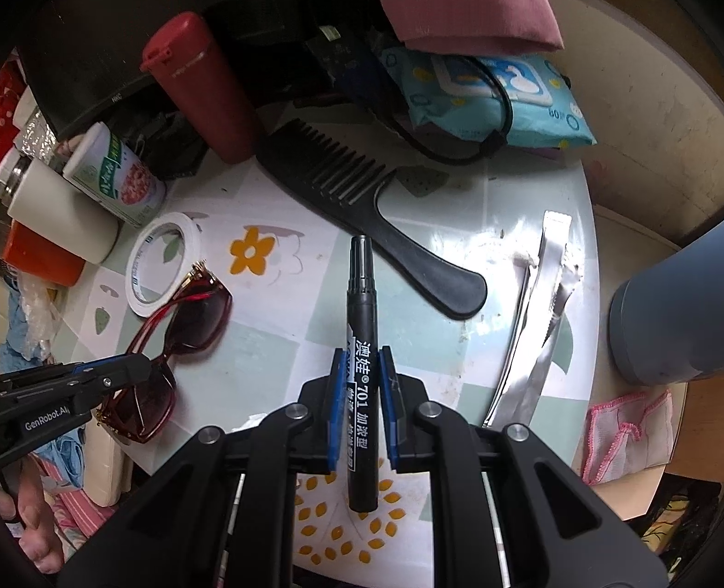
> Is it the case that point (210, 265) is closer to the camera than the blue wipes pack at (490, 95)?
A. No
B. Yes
A
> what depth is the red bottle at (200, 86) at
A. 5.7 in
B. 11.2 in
A
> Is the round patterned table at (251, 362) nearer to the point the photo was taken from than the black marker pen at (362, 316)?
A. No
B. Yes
A
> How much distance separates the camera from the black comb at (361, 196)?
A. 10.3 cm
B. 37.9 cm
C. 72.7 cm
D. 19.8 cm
D
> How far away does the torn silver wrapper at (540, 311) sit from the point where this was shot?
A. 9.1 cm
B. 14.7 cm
B
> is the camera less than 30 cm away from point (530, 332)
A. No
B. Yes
B
